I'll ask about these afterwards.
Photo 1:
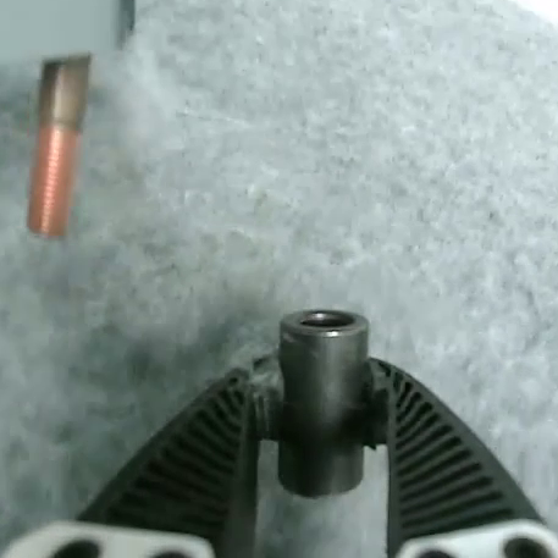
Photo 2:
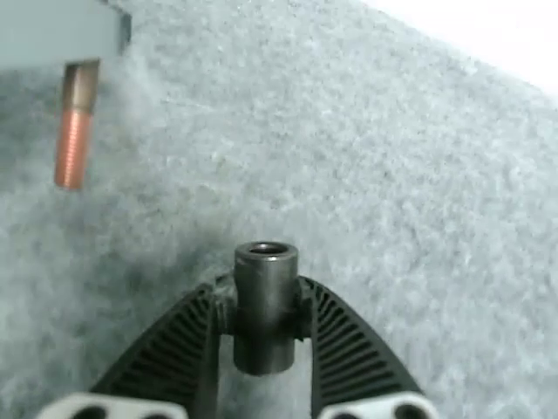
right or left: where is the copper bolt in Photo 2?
left

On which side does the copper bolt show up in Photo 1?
left

